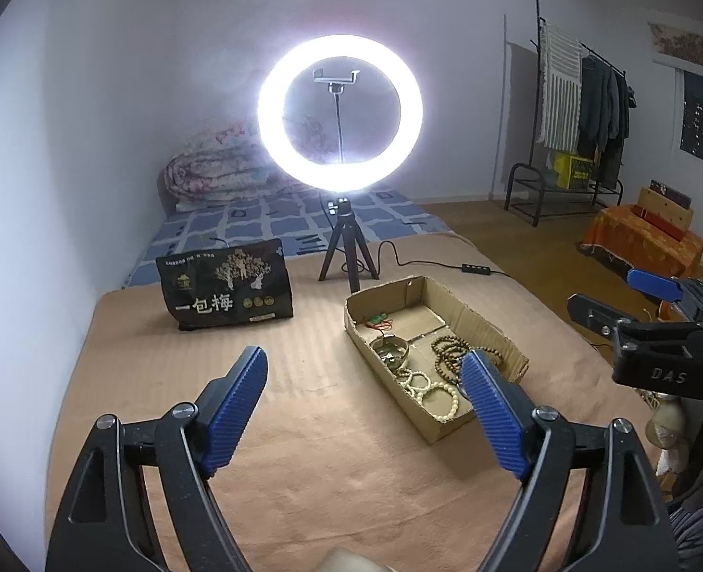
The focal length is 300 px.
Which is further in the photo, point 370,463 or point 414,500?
point 370,463

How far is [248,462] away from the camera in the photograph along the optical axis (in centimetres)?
30.2

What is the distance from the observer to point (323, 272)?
631 millimetres

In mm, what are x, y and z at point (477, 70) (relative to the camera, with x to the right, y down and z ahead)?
(867, -1491, 1521)

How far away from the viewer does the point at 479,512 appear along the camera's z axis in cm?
23.7

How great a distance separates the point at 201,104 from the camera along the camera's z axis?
117.8 cm

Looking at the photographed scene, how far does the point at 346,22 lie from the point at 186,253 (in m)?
1.597

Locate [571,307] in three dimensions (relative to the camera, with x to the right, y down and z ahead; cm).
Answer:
(13.9, 1.5, 15.0)

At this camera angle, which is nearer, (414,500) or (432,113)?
(414,500)

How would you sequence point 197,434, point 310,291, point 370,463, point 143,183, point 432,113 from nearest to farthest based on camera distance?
1. point 197,434
2. point 370,463
3. point 310,291
4. point 143,183
5. point 432,113

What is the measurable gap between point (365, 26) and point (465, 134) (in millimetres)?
1032

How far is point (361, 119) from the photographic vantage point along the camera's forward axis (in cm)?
155.5

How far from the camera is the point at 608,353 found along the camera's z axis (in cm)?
76.6

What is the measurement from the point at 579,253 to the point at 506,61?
4.944 ft

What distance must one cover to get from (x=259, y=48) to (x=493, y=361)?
165.8 cm

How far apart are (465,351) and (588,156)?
8.186 ft

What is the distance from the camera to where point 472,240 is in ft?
5.123

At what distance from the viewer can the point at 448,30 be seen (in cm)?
131.1

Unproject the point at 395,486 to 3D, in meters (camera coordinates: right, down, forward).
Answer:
(0.048, 0.228, 0.279)

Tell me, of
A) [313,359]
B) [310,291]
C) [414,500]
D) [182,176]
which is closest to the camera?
[414,500]

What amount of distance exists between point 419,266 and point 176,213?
1029 millimetres

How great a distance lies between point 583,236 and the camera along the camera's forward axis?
1.605 metres

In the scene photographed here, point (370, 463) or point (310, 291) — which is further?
point (310, 291)
